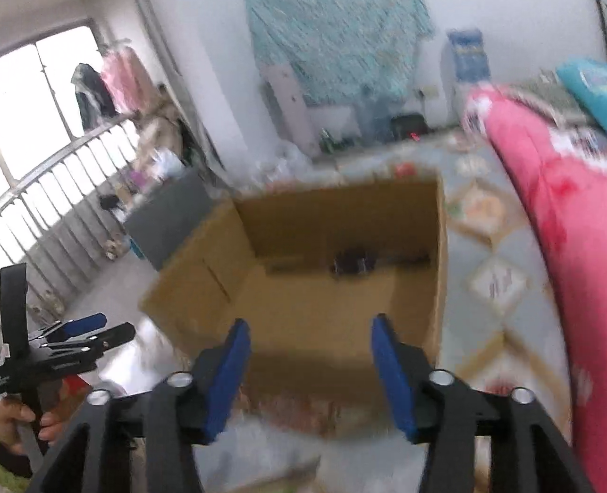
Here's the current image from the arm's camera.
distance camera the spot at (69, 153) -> That's 70.8 in.
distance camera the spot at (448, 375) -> That's 2.8 in.
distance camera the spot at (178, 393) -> That's 2.6 in.
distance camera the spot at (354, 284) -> That's 13.8 in.
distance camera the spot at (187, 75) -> That's 63.5 in.
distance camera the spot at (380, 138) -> That's 80.8 in.
